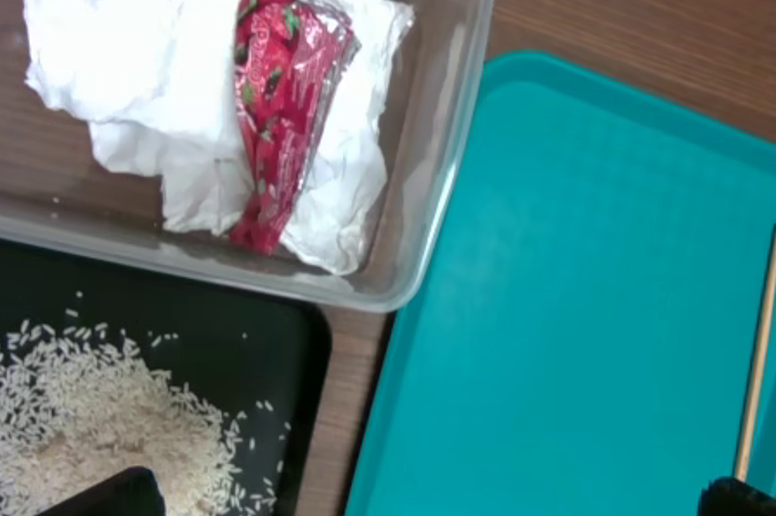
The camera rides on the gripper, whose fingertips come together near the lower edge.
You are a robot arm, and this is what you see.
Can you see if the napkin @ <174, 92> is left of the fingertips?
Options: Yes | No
Yes

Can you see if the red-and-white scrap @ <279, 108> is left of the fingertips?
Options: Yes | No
Yes

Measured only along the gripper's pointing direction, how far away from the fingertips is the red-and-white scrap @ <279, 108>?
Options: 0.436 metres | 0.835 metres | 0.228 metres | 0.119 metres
0.228 metres

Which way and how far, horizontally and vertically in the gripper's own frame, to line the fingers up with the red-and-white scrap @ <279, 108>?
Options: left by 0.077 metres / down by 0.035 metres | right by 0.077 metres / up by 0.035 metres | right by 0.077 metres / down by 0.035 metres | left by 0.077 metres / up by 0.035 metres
left by 0.077 metres / up by 0.035 metres

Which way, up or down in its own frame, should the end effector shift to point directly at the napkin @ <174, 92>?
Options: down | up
up

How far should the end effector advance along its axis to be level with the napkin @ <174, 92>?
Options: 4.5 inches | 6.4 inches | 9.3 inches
9.3 inches

